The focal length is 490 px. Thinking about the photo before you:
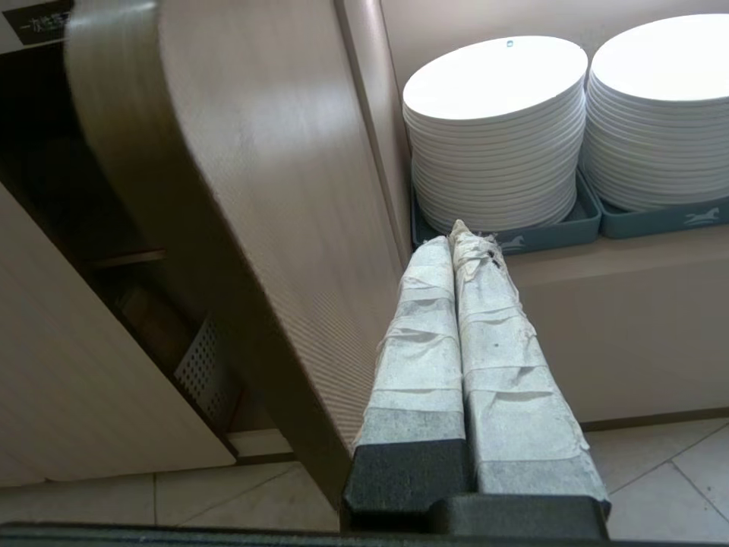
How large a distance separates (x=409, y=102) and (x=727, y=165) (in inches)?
16.92

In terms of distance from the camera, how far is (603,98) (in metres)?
0.626

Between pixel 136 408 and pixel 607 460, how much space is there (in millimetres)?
840

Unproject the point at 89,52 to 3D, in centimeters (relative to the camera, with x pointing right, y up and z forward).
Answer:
(-4.6, 3.7, 8.6)

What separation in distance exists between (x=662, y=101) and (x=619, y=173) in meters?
0.115

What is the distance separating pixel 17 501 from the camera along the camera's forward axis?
1.132 metres

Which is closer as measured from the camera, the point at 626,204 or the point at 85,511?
the point at 626,204

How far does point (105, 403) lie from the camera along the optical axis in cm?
87.5

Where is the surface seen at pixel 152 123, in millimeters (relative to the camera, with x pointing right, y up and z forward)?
(-36, 26, 88)

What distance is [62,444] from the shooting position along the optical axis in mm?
978

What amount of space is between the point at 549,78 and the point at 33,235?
674 millimetres

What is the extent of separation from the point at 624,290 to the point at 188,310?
77.9 centimetres

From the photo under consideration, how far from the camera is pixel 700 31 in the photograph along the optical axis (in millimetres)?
640

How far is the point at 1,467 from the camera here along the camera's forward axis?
1.051 metres

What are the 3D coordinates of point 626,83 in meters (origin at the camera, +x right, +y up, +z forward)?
(0.343, 0.248, 0.607)

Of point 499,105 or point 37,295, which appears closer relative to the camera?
point 499,105

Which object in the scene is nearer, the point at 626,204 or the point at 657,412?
the point at 626,204

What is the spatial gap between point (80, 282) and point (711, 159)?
84.6 centimetres

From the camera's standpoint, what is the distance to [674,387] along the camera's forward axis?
2.590 feet

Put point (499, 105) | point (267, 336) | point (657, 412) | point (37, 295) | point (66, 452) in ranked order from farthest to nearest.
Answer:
point (66, 452)
point (657, 412)
point (37, 295)
point (499, 105)
point (267, 336)

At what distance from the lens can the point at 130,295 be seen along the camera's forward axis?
0.862m

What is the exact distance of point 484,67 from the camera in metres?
0.667

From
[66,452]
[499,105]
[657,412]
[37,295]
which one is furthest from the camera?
[66,452]
